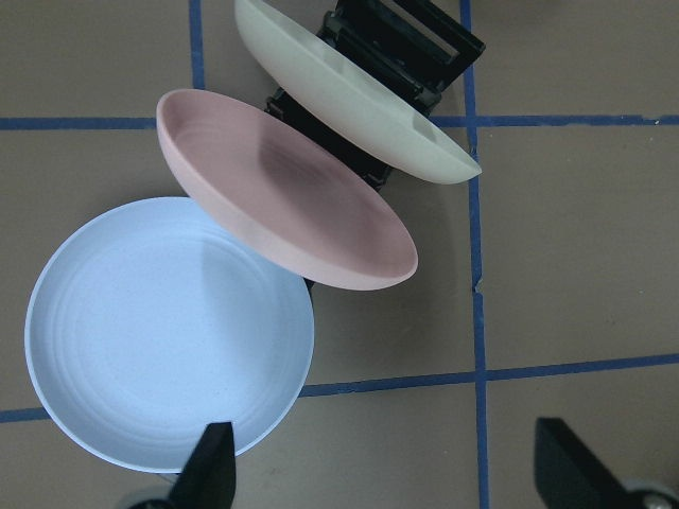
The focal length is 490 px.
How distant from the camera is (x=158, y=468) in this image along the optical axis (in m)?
0.37

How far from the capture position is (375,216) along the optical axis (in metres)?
0.37

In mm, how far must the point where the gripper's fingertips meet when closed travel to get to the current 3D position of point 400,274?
137

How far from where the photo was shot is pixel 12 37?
0.39 meters

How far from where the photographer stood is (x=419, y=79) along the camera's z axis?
41.3cm

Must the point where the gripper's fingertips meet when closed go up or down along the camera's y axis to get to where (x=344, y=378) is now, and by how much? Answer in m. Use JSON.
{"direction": "down", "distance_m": 0.055}

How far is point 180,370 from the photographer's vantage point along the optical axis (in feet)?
1.33

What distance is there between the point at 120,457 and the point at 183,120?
0.827 feet

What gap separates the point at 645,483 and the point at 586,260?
0.24m

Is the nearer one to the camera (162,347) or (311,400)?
(162,347)

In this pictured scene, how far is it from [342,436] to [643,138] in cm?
41.0

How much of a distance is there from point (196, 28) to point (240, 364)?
287 mm

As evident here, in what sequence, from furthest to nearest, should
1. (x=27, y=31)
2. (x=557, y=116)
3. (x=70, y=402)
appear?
(x=557, y=116) → (x=27, y=31) → (x=70, y=402)

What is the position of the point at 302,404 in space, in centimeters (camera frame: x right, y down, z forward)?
(-3.7, 13.6, 44.1)

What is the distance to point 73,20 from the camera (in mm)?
401

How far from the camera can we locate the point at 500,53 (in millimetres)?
456

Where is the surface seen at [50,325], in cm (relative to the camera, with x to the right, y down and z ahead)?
(-22.1, 5.4, 36.9)

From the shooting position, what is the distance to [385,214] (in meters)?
0.38

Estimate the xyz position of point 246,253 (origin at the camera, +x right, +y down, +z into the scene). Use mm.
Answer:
(-82, 0, 414)

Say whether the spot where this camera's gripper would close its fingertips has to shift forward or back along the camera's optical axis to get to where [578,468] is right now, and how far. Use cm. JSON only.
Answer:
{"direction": "back", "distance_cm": 4.2}

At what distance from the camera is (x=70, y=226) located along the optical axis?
0.41 m

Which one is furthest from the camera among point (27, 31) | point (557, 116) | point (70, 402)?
point (557, 116)

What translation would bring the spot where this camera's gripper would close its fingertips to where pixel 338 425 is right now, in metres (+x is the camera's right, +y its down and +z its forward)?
(-0.017, 0.098, 0.285)

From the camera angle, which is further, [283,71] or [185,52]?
[185,52]

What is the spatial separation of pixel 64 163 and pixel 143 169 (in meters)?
0.06

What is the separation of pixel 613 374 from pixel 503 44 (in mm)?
339

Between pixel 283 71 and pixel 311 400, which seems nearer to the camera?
pixel 283 71
